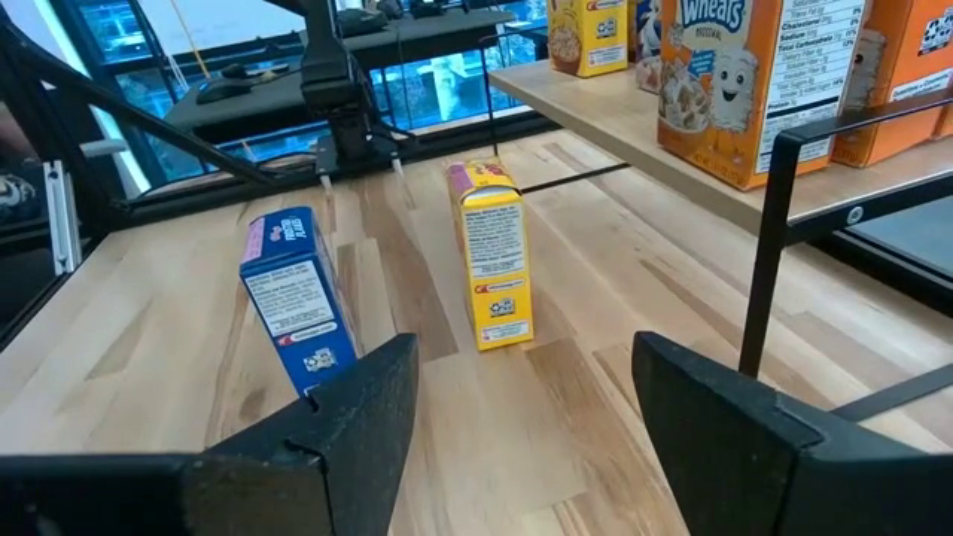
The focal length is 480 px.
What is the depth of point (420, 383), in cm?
34.3
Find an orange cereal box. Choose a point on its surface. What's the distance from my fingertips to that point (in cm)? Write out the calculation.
Where the fingertips would meet: pixel (532, 350), depth ~ 10.9 cm
Orange cereal box: pixel (755, 54), depth ~ 18.0 cm
Ahead = object depth - fingertip depth = 18.0 - 10.9 = 7.1 cm
Right of the fingertips ~ 9.1 cm
Down from the fingertips ~ -9.9 cm
Straight-line distance = sqrt(ahead**2 + right**2 + down**2) = sqrt(7.1**2 + 9.1**2 + (-9.9)**2) = 15.2 cm
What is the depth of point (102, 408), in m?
0.366
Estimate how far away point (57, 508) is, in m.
0.036
